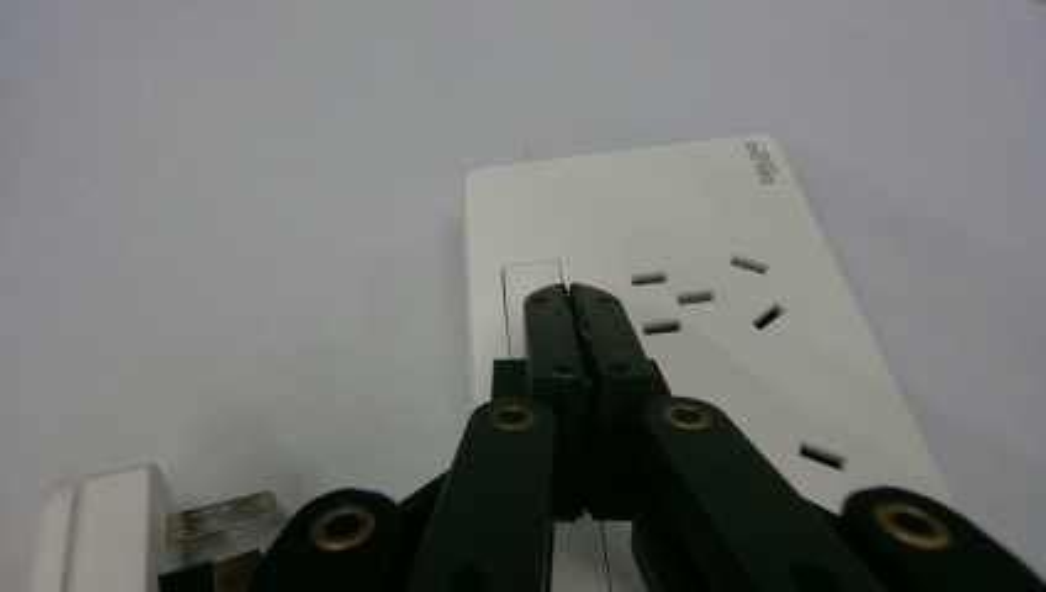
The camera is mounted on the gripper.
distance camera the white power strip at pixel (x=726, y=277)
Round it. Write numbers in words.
twelve centimetres

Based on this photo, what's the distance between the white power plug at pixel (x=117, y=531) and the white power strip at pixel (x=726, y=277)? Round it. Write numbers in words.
thirteen centimetres

